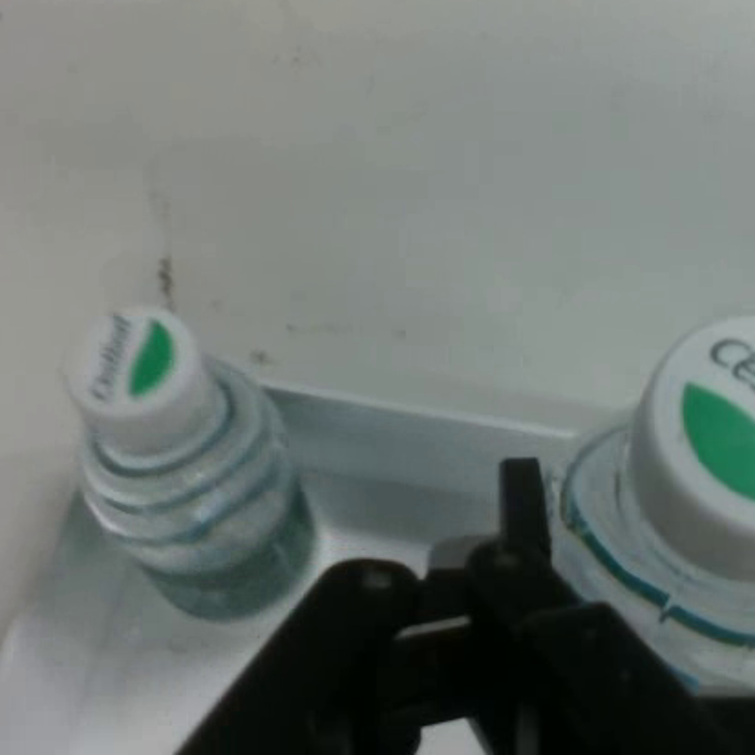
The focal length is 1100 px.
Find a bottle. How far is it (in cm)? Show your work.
Position in the image: (187, 463)
Edge pixels: (107, 534), (262, 392)
Apparent size = √((262 − 107)² + (534 − 392)²) = 210 px
Physical size ≈ 5.8 cm
Depth = focal length × physical size / apparent size = 1100 × 5.8 / 210 = 30.4 cm
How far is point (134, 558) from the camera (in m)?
0.33
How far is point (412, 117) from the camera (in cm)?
54.9
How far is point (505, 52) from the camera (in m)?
0.57
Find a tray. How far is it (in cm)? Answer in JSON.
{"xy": [105, 671], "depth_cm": 41.8}
